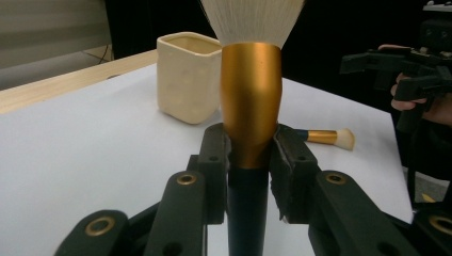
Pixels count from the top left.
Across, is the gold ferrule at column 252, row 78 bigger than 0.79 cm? yes
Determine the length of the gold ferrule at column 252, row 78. 4.3 cm
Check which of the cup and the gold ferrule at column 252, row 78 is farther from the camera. the cup
